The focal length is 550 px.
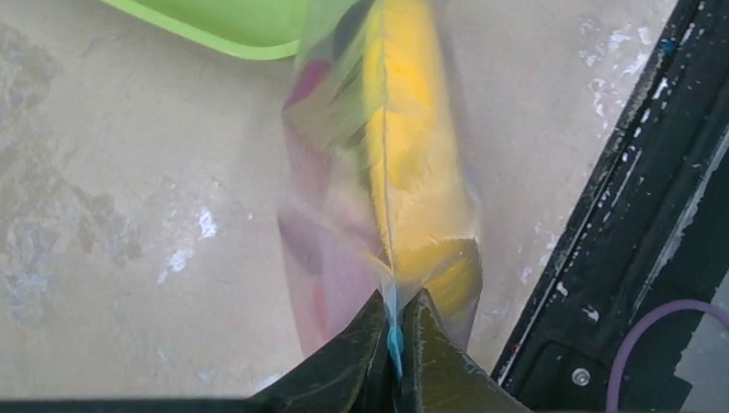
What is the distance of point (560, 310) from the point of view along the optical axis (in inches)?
15.94

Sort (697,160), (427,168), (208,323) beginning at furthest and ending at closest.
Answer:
(208,323)
(697,160)
(427,168)

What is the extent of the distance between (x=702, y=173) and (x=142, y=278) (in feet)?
1.44

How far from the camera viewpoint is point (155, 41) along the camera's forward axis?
439 mm

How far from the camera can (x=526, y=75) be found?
40.4cm

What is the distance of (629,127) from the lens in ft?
1.29

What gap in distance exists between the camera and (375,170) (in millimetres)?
171

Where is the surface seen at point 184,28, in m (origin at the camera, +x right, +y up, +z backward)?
(-0.110, 0.110, -0.353)

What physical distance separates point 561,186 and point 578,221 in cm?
3.0

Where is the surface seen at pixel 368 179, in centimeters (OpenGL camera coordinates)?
(0.2, 0.8, -17.2)

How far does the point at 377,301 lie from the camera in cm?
12.7

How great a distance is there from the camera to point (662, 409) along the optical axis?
1.287 ft

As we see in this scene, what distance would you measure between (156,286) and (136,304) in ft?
0.07

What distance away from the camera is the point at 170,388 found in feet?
1.48

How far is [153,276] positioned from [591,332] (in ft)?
1.12

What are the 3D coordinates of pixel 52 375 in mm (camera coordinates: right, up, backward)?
(-245, -134, -465)

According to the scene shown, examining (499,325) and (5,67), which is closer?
(499,325)

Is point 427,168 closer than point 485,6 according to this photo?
Yes

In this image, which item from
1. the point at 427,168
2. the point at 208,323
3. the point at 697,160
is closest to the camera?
the point at 427,168

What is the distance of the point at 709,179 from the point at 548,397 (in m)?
0.20

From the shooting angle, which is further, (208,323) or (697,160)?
(208,323)

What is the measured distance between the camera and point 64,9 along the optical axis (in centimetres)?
44.8

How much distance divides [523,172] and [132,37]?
317 millimetres
